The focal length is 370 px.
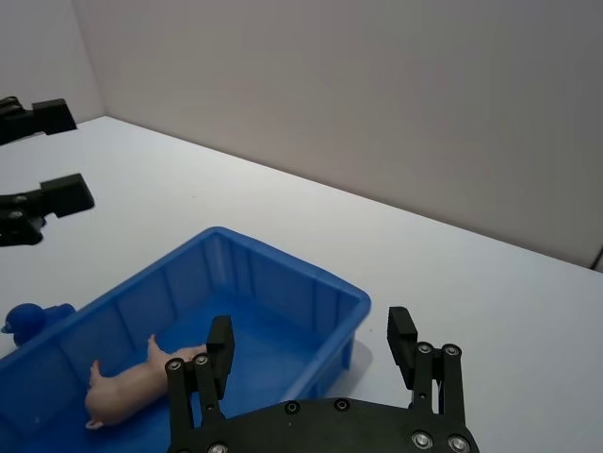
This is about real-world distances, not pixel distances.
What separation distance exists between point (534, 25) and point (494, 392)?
0.336 meters

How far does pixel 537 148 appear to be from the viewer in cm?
39.6

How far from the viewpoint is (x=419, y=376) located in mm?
139

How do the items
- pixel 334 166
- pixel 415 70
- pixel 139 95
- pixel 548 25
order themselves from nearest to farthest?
pixel 548 25, pixel 415 70, pixel 334 166, pixel 139 95

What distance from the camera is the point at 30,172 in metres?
0.625

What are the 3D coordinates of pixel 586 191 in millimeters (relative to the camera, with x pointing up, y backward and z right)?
(38, -388, 302)

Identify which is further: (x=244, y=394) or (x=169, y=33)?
(x=169, y=33)

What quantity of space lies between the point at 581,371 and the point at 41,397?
0.427 meters

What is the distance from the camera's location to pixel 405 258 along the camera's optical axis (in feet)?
1.437

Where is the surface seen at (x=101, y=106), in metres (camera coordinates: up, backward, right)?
(0.278, -0.846, -0.456)

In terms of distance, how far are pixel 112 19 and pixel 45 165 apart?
0.990 feet

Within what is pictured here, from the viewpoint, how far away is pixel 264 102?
580mm

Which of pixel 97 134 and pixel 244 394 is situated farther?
pixel 97 134

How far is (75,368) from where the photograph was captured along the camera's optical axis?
0.279m

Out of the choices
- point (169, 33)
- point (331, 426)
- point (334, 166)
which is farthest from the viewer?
point (169, 33)

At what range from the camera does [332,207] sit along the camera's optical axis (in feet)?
1.743

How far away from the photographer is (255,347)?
0.334 m

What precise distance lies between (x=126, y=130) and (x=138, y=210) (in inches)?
13.28

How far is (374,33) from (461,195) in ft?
0.740

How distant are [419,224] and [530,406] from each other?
0.830ft

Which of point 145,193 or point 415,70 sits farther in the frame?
point 145,193

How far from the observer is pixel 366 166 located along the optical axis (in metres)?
0.531

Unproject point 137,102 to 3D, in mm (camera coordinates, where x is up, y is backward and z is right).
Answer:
(262, -774, -341)
